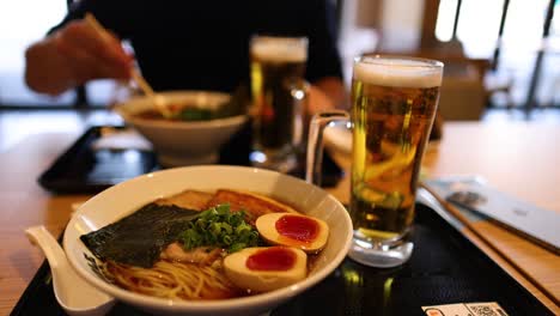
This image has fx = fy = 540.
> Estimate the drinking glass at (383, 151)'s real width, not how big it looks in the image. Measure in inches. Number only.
4.1
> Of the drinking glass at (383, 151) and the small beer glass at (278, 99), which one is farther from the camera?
small beer glass
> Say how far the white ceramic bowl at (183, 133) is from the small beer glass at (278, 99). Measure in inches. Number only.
6.8
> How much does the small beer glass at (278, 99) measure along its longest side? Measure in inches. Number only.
7.2
